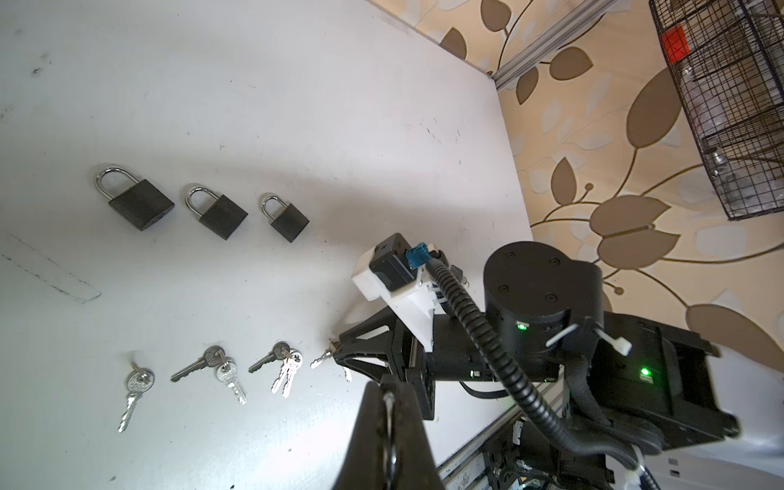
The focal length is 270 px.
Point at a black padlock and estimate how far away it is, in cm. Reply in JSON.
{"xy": [290, 223], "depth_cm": 30.2}
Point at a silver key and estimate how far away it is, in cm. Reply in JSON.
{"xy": [140, 381], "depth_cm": 21.1}
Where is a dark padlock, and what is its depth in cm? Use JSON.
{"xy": [143, 205], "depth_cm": 22.8}
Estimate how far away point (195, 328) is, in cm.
23.9
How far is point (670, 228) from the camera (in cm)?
54.6
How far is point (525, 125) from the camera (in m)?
0.758
